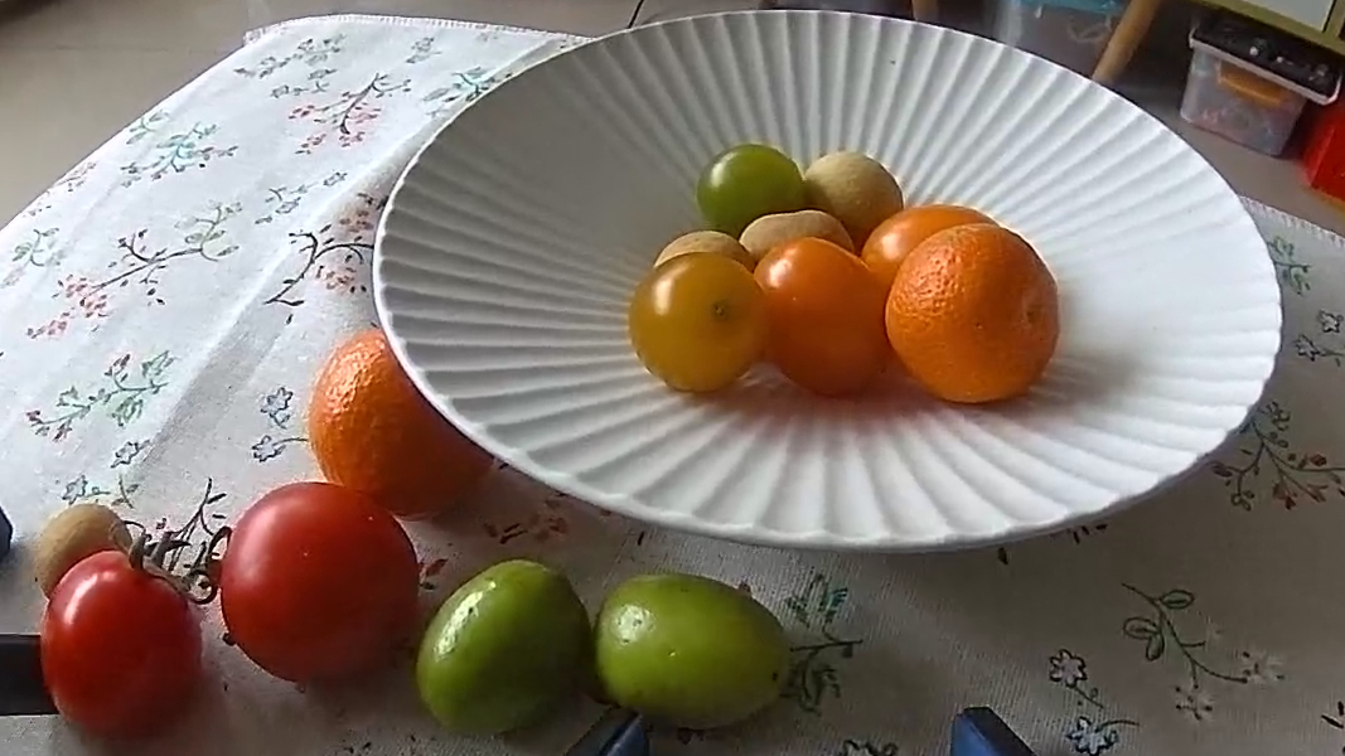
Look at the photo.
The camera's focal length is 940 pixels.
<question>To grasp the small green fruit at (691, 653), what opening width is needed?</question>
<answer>Around 3.3 centimeters</answer>
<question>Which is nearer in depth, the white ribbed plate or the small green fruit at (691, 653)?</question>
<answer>The small green fruit</answer>
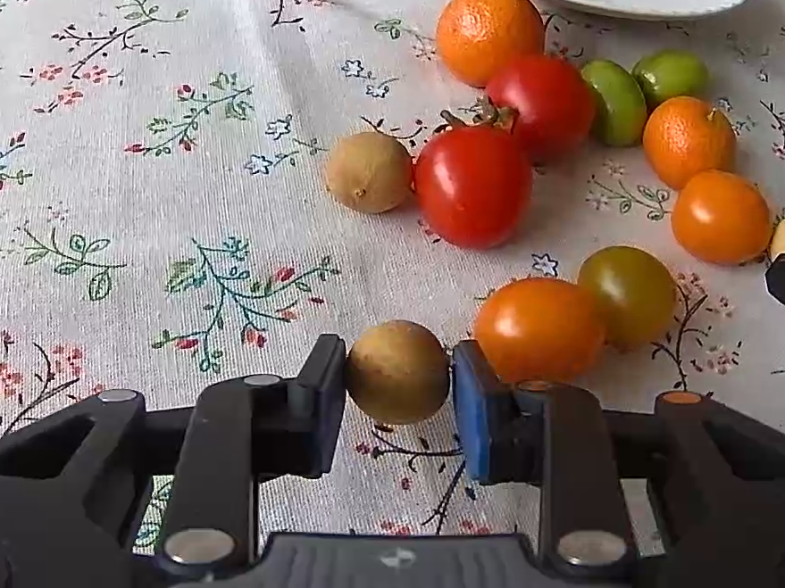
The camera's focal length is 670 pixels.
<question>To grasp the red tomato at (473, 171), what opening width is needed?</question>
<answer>Around 3.5 centimeters</answer>
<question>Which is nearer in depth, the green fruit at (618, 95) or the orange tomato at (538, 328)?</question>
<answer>The orange tomato</answer>
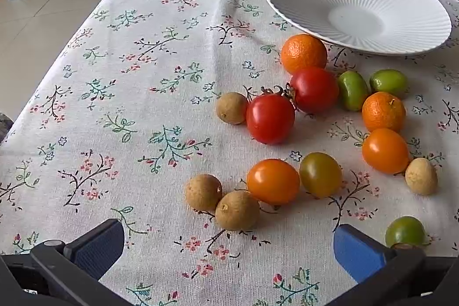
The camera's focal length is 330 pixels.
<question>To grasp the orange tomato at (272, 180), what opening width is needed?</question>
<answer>Around 3.4 centimeters</answer>
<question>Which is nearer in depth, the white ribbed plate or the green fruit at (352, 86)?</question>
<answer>The green fruit</answer>
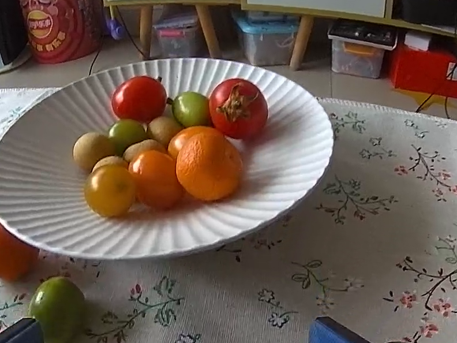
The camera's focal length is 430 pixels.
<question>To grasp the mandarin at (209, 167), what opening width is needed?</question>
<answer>Around 3.4 centimeters</answer>
